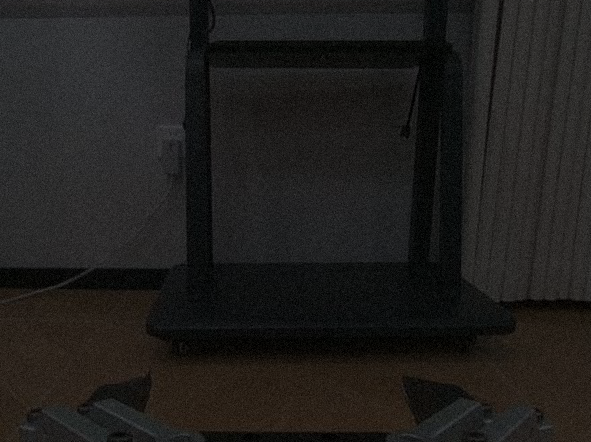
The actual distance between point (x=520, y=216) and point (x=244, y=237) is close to 67 cm.
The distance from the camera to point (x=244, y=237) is 140 cm.
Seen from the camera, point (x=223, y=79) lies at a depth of 133 cm.
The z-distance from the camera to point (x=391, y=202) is 140 cm.
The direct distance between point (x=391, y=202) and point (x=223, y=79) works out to 53 cm.
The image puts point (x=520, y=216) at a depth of 127 cm.
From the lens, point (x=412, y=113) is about 125 cm away.
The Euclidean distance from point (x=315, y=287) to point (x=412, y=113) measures 45 cm.
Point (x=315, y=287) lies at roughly 118 cm from the camera.
